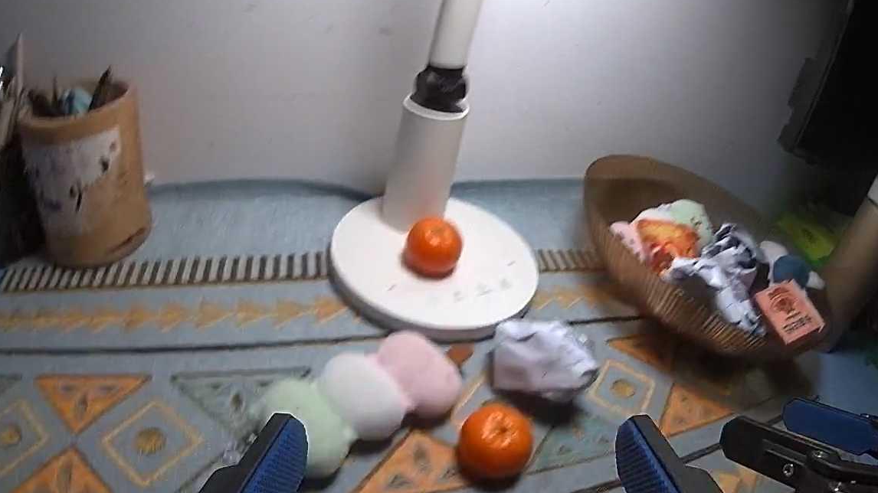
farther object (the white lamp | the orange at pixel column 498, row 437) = The white lamp.
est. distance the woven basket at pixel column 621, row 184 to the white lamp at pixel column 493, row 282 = 22 cm.
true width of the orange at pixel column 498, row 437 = 4 cm.
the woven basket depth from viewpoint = 46 cm.
